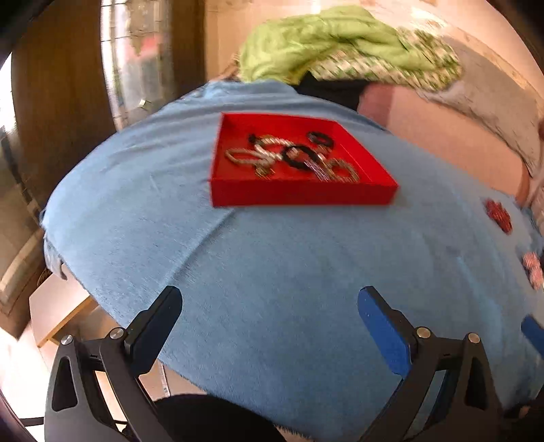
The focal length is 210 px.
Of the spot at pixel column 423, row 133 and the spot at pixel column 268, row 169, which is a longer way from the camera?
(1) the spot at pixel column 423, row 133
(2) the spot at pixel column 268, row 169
1

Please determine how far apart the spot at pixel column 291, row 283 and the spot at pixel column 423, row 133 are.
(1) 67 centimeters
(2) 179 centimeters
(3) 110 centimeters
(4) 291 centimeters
1

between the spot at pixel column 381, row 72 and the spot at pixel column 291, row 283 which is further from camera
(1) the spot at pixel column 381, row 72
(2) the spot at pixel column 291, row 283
1

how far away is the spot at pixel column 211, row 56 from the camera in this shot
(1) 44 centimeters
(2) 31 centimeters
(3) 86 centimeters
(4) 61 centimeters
3

